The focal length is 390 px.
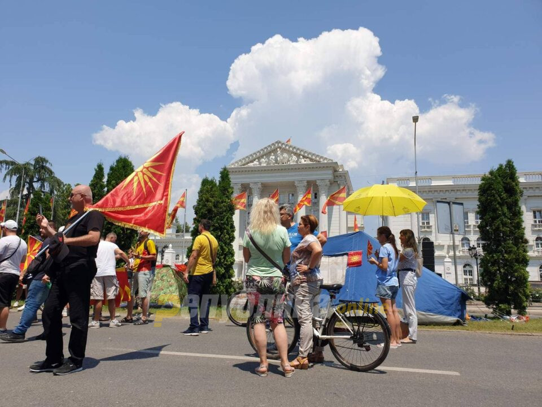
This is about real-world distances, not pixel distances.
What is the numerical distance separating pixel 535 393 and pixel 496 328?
519cm

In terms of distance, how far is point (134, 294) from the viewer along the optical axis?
8297mm

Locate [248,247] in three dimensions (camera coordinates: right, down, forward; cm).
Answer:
(-25, 47, 420)

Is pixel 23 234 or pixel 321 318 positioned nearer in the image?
pixel 321 318

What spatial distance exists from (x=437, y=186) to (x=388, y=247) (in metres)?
44.9

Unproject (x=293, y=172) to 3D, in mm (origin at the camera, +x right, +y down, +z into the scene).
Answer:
(3364, -4642, 59000)

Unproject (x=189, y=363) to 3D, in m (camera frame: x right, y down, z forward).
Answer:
(-0.91, 1.80, 4.40)

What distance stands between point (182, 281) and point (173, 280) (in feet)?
1.31

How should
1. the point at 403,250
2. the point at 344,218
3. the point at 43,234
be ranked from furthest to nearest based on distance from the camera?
the point at 344,218 → the point at 403,250 → the point at 43,234

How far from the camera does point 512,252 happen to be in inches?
477

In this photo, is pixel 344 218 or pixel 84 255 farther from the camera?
pixel 344 218

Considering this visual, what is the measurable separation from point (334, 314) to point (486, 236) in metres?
10.3

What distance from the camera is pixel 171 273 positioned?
1240 centimetres

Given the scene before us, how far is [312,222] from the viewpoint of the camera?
4.43 meters

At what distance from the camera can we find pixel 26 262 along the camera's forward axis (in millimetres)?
9891

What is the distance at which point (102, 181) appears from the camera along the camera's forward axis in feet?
65.7

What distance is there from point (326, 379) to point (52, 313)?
2.79 m

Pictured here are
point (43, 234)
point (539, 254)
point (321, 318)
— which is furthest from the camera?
point (539, 254)

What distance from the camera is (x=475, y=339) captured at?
264 inches

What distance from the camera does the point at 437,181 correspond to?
48.0 m

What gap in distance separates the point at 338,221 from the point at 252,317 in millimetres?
55189

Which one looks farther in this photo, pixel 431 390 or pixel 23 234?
pixel 23 234

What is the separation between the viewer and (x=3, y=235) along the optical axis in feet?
23.7
